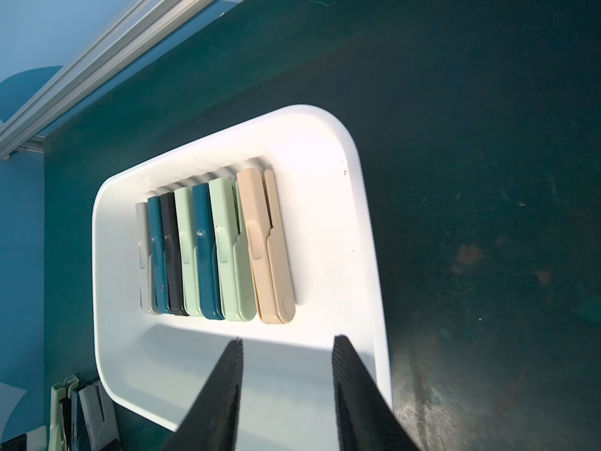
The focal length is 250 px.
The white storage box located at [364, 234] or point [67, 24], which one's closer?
the white storage box located at [364, 234]

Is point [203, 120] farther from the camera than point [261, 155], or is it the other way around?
point [203, 120]

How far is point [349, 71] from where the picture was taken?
9.3 in

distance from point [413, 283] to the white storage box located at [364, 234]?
3.2 in

